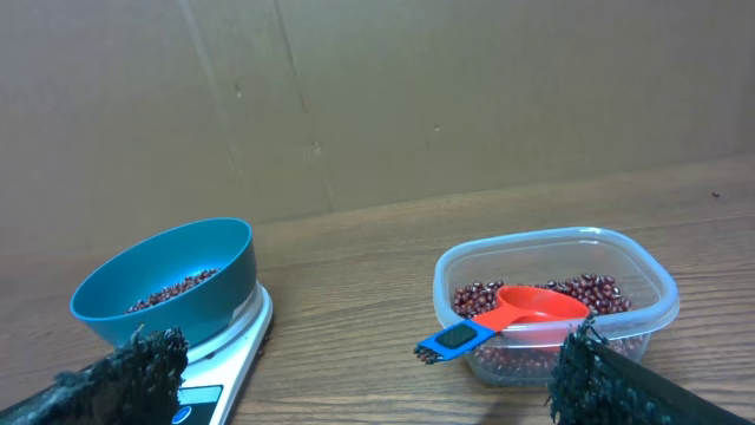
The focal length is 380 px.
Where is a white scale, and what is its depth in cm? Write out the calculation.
Position in the image: (221, 359)
Edges: (199, 345), (249, 368)
Apparent size = √((249 - 199)² + (368 - 345)²) = 55 px
Real size ≈ 5.2 cm
Distance from the camera = focal length × real size / apparent size = 380 × 5.2 / 55 = 35.9 cm
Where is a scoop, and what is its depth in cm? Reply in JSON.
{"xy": [433, 352], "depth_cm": 21.1}
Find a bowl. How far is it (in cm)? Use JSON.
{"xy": [208, 243], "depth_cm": 44.7}
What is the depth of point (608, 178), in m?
0.560
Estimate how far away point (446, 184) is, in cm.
61.5
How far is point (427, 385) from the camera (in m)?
0.306
